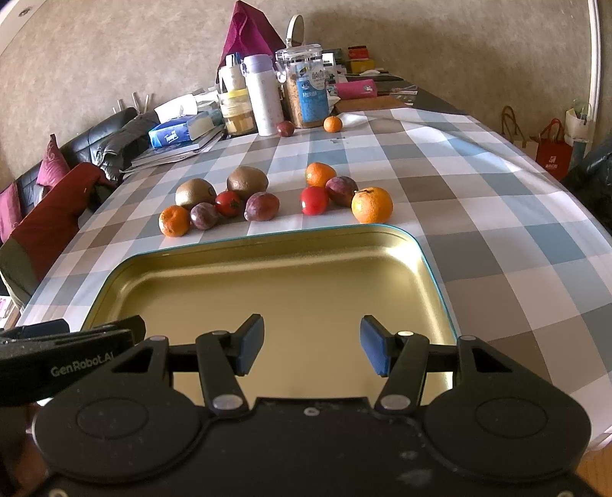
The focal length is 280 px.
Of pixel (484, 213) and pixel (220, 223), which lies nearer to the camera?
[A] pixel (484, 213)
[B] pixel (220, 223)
A

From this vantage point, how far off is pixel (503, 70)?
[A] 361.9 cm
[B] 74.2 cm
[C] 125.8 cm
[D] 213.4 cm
C

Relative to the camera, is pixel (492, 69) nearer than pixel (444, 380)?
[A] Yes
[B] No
B

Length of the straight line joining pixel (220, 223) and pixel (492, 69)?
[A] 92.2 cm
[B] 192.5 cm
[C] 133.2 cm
B

